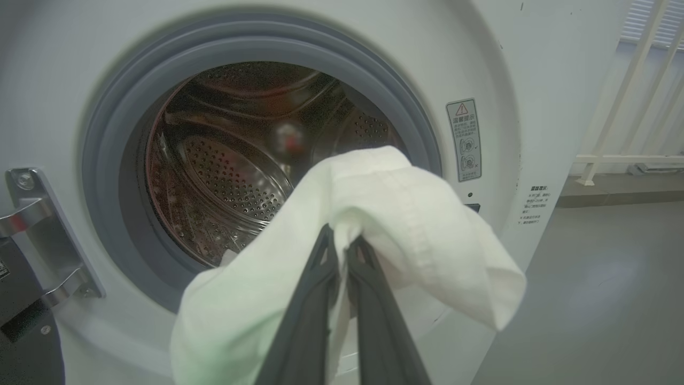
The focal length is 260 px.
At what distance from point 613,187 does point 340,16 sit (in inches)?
72.79

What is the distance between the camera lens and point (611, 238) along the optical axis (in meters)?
1.078

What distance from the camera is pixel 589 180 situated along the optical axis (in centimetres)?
134.6

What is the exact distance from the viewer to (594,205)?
4.279ft

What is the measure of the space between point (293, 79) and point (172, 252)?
0.371 m

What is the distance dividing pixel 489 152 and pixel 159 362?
0.441 metres

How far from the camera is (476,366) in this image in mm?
419

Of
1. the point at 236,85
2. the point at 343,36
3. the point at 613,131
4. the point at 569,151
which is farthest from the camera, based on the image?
the point at 613,131

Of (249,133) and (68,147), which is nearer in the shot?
(68,147)

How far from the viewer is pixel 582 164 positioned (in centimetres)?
134.9

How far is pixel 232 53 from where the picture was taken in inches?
7.23

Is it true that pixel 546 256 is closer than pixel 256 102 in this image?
No

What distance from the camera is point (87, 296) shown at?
25.1cm

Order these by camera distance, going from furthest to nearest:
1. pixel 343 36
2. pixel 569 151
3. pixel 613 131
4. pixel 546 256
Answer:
pixel 613 131, pixel 546 256, pixel 569 151, pixel 343 36

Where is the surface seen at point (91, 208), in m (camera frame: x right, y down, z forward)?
(-0.218, 0.002, 0.216)

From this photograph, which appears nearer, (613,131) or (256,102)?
(256,102)

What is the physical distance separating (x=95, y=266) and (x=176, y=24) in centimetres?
23.5

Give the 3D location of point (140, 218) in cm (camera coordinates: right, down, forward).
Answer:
(-20.5, 1.2, 25.6)

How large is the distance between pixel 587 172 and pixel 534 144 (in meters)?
1.601

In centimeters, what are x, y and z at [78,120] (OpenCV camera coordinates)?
(-20.0, -6.5, 18.6)

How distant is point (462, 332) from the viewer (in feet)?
1.191

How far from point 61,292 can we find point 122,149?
0.148 meters

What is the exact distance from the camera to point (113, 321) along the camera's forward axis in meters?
0.276
